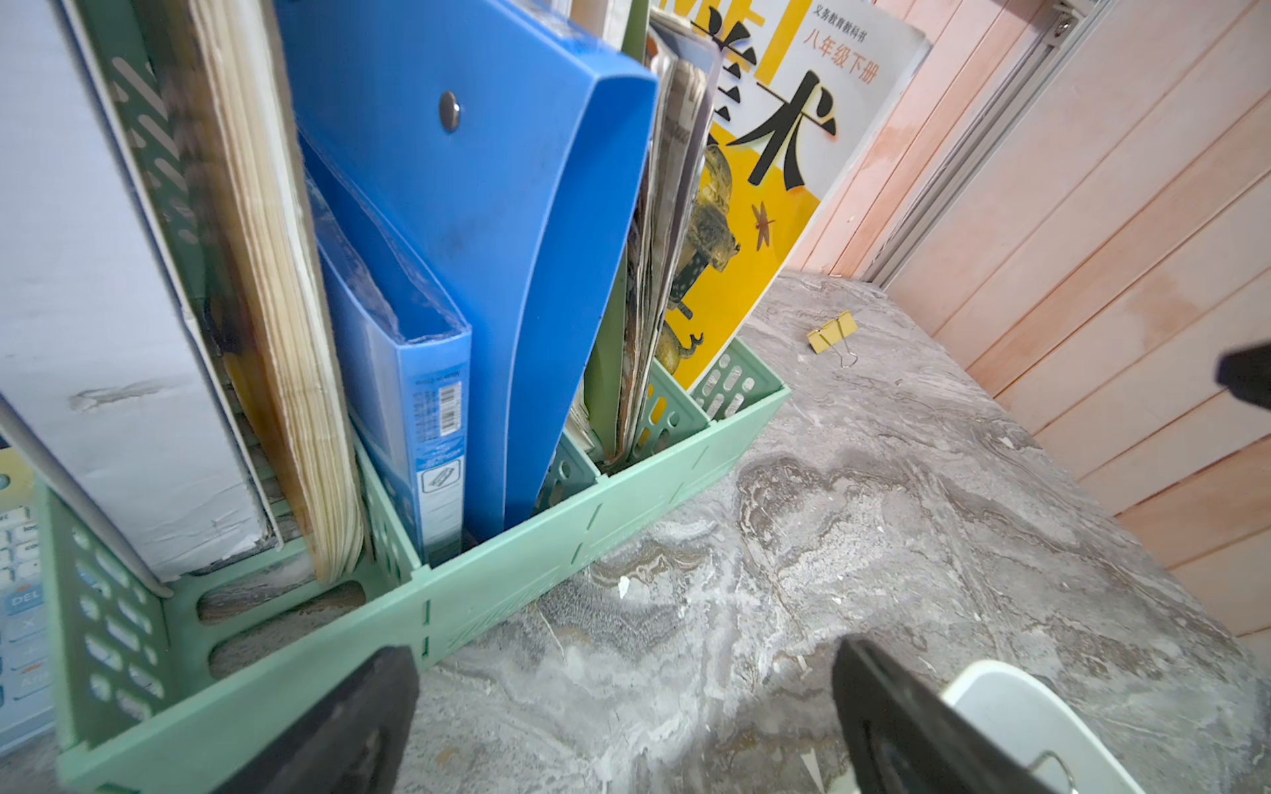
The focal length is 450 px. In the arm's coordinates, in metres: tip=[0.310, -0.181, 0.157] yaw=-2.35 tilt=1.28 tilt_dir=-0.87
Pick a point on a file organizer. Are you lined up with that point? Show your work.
File organizer: at (510, 196)
Spot straight below the gripper: (522, 778)
Gap right in the image ~ -0.044 m
Gap up in the image ~ 0.070 m
Image right, in the arm's axes = (cos(yaw), sin(yaw)) = (cos(-2.35), sin(-2.35)) = (-0.703, -0.711)
Image up, in the arm's axes = (-sin(yaw), cos(yaw)) = (0.711, -0.703)
Move = gap right * image right + gap up * image up = -0.044 * (-0.703, -0.711) + 0.070 * (0.711, -0.703) = (0.081, -0.018) m
Target = tip + move = (0.310, -0.181) + (0.081, -0.018) = (0.391, -0.199) m
Length of the move = sqrt(0.081**2 + (-0.018)**2) = 0.083 m
Lined up (within 0.02 m)? 0.083 >= 0.02, so no
